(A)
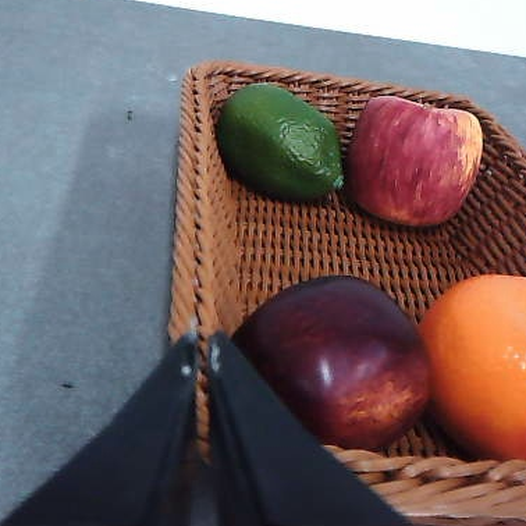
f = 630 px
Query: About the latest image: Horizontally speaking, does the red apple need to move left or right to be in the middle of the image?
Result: left
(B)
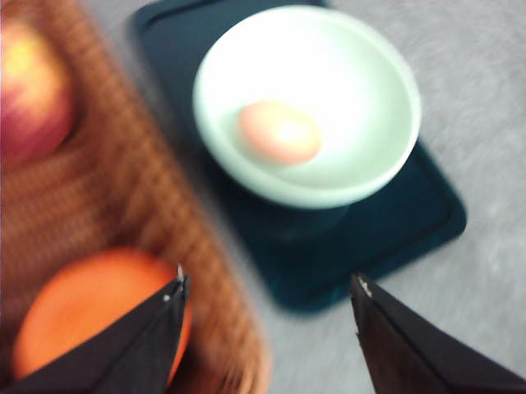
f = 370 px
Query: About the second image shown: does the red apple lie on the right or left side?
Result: left
